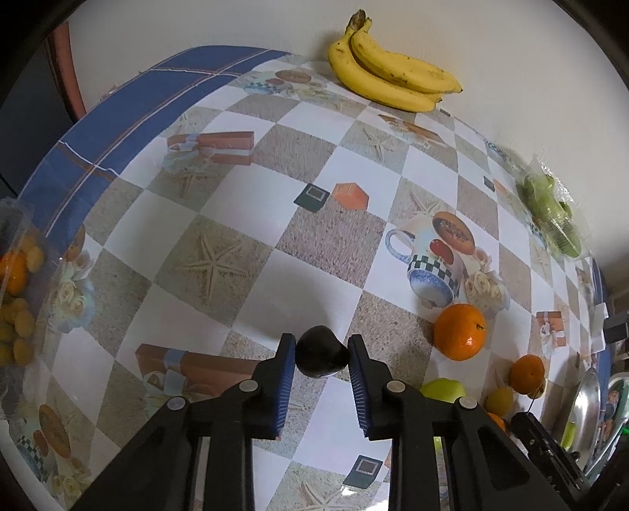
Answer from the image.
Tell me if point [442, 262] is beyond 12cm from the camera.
Yes
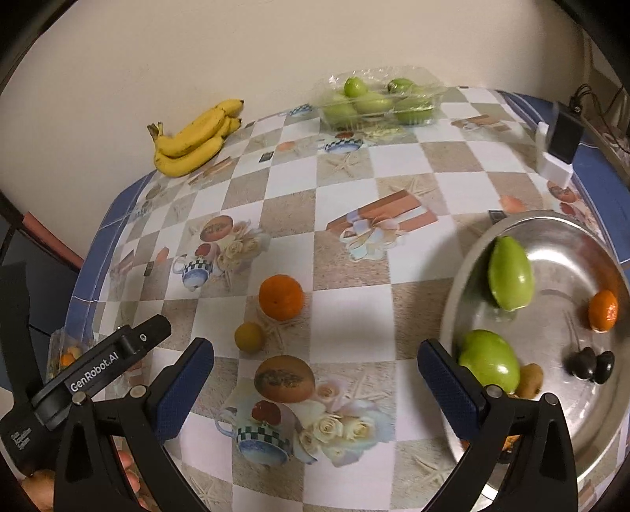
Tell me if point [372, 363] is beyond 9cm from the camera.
Yes
